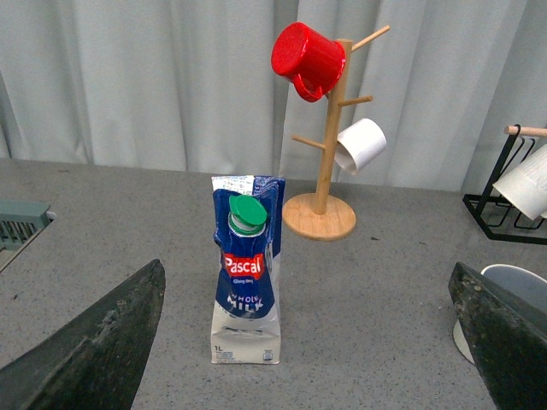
<question>What's the camera's distance to the surface at x=415, y=61 in inches? Round it. Digits only.</question>
<answer>23</answer>
<question>Guess how far the surface at x=59, y=182 is from the lens. (in inches) Round it. Digits only.</question>
<answer>26</answer>
<question>Find the depth of the surface at x=245, y=272. (in inches) Round it. Digits only.</question>
<answer>11</answer>
<question>Need depth of the surface at x=348, y=207 from the camera. (in inches) Round it. Digits only.</question>
<answer>25</answer>
<question>Depth comparison between the surface at x=73, y=342 and the surface at x=140, y=166: which is farther?</question>
<answer>surface at x=140, y=166</answer>
